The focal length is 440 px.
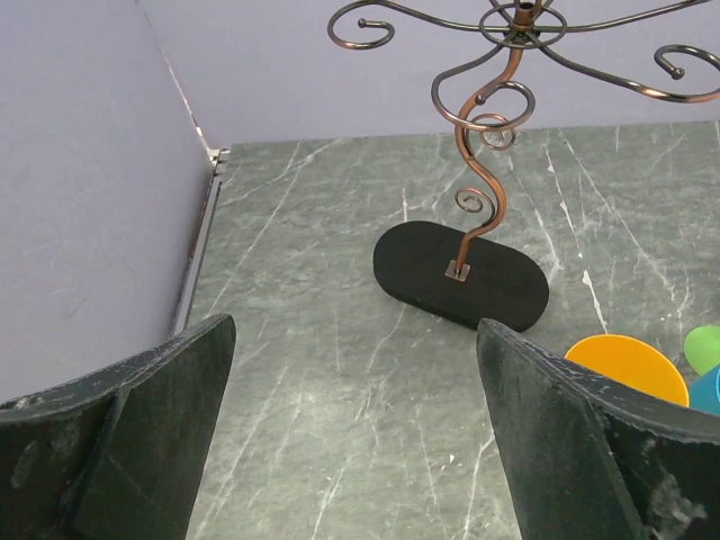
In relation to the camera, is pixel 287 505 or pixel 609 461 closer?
pixel 609 461

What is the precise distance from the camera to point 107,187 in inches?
18.24

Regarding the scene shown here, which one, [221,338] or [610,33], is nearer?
[221,338]

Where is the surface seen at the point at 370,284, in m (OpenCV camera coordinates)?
(0.015, 0.014, 0.563)

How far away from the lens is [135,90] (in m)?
0.525

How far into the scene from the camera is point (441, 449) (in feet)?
1.477

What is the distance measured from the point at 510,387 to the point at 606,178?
2.061 feet

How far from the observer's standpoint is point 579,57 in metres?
0.604

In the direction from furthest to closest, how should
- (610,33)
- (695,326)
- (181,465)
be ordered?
(610,33) → (695,326) → (181,465)

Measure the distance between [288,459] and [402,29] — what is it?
54.2 centimetres

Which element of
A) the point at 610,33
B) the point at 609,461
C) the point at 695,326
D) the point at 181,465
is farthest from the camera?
the point at 610,33

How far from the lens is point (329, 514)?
0.425 meters

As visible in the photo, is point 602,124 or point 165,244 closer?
point 165,244

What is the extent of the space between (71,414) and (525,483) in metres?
0.098

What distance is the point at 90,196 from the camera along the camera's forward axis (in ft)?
1.432

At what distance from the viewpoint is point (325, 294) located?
22.04 inches

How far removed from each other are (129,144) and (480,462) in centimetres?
52.2

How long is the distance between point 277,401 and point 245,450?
60 millimetres

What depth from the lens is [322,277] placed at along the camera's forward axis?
57.4cm

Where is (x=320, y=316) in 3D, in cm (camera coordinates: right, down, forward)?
(-4.8, 5.4, 54.3)

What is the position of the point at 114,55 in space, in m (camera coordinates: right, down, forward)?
(-0.272, -0.242, 0.485)

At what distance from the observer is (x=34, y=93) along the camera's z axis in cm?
37.2

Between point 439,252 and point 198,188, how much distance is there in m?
0.390
